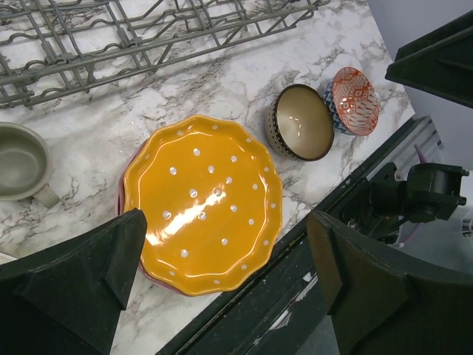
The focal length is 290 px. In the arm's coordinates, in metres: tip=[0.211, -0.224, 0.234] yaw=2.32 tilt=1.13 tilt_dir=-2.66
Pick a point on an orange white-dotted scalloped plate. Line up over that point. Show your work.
Orange white-dotted scalloped plate: at (202, 180)
Where the gripper would land: (138, 227)
Error right in the picture ≈ 0.058 m
Error up in the picture ≈ 0.052 m
Picture right, in the arm's axes = (cos(yaw), sin(yaw)) = (cos(2.32), sin(2.32)) = (-0.681, 0.732)
Picture up, in the arm's axes = (-sin(yaw), cos(yaw)) = (-0.732, -0.681)
Move = error right · picture right + error up · picture up = 0.058 · (-0.681, 0.732) + 0.052 · (-0.732, -0.681) = (-0.078, 0.007) m
Target = tip + move = (0.211, -0.224) + (-0.078, 0.007) = (0.133, -0.217) m
Distance to move = √((-0.078)² + 0.007²) = 0.078 m
Lined up to begin with (within 0.02 m)? 0.078 ≥ 0.02, so no
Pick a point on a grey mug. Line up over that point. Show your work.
Grey mug: at (25, 154)
Where the gripper would land: (138, 227)
Error right in the picture ≈ -0.116 m
Error up in the picture ≈ 0.068 m
Picture right, in the arm's axes = (cos(yaw), sin(yaw)) = (cos(2.32), sin(2.32)) = (-0.681, 0.732)
Picture up, in the arm's axes = (-sin(yaw), cos(yaw)) = (-0.732, -0.681)
Move = error right · picture right + error up · picture up = -0.116 · (-0.681, 0.732) + 0.068 · (-0.732, -0.681) = (0.029, -0.131) m
Target = tip + move = (0.211, -0.224) + (0.029, -0.131) = (0.240, -0.355) m
Distance to move = √(0.029² + (-0.131)²) = 0.134 m
Lined up to begin with (within 0.02 m)? 0.134 ≥ 0.02, so no
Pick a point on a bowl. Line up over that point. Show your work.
Bowl: at (299, 126)
Where the gripper would land: (138, 227)
Error right in the picture ≈ 0.237 m
Error up in the picture ≈ 0.165 m
Picture right, in the arm's axes = (cos(yaw), sin(yaw)) = (cos(2.32), sin(2.32)) = (-0.681, 0.732)
Picture up, in the arm's axes = (-sin(yaw), cos(yaw)) = (-0.732, -0.681)
Move = error right · picture right + error up · picture up = 0.237 · (-0.681, 0.732) + 0.165 · (-0.732, -0.681) = (-0.282, 0.061) m
Target = tip + move = (0.211, -0.224) + (-0.282, 0.061) = (-0.071, -0.163) m
Distance to move = √((-0.282)² + 0.061²) = 0.289 m
Lined up to begin with (within 0.02 m)? 0.289 ≥ 0.02, so no
